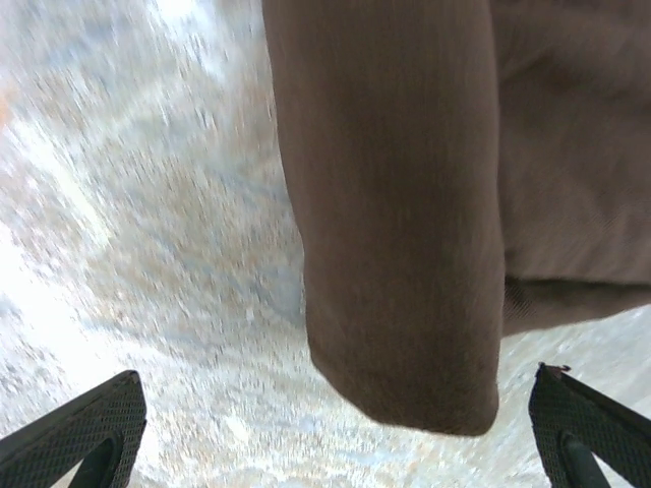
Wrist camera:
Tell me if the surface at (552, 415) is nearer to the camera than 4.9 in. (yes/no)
Yes
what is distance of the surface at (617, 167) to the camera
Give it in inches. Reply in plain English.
The camera sees the surface at (617, 167) at a depth of 7.1 in.
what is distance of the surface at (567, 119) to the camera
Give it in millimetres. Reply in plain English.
The z-distance from the camera to the surface at (567, 119) is 173 mm.
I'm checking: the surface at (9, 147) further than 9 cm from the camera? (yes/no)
Yes
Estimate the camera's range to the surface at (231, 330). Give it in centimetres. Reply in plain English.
The surface at (231, 330) has a depth from the camera of 15.5 cm.
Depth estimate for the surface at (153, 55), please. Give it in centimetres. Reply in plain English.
The surface at (153, 55) sits 13.2 cm from the camera.
